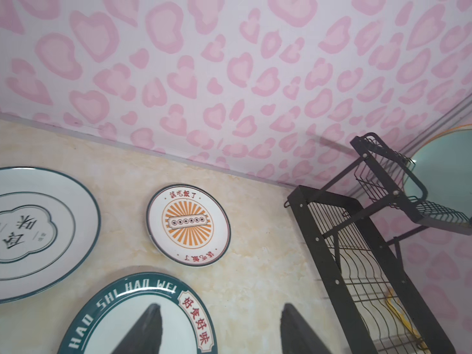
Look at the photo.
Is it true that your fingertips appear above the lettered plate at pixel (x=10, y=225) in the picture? No
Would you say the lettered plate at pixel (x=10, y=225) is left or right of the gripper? Left
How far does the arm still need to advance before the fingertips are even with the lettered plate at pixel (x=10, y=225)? About 20.0 cm
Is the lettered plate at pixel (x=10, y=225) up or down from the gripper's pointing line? Down
